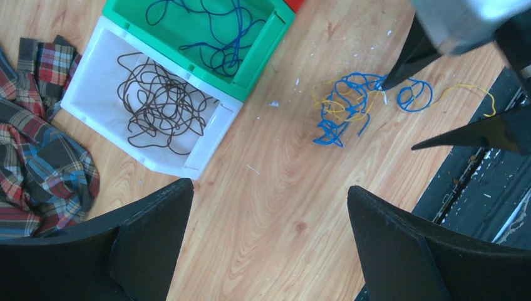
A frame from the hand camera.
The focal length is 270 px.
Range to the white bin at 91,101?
13.4 inches
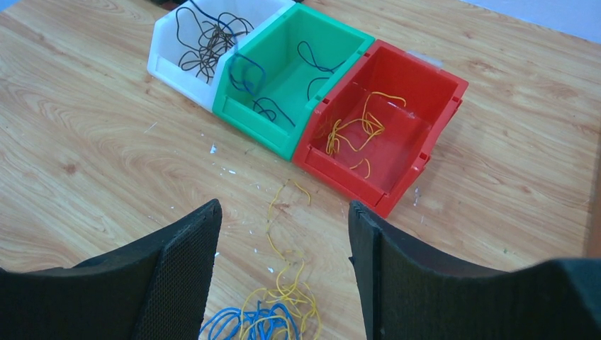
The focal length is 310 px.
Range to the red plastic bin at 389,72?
15.1 inches
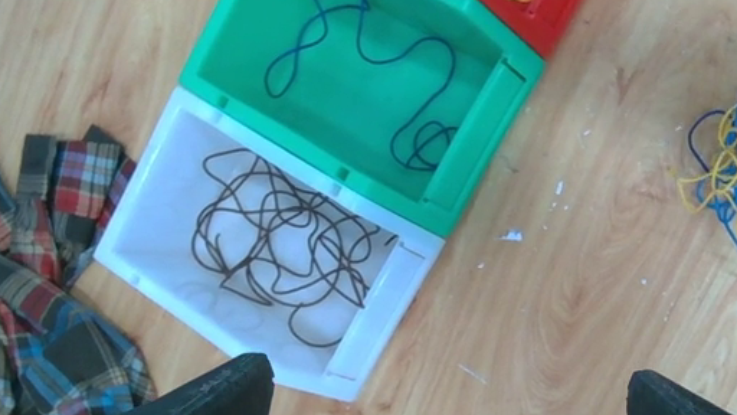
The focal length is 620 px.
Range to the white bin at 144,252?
15.7 inches
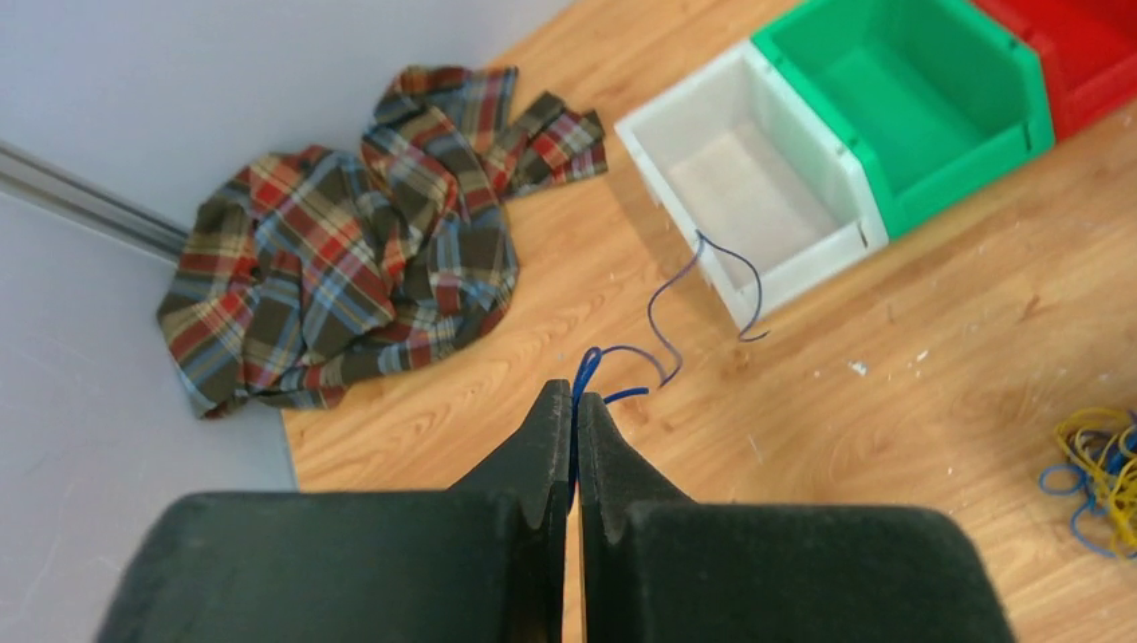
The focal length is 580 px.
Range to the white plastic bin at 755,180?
19.0 inches
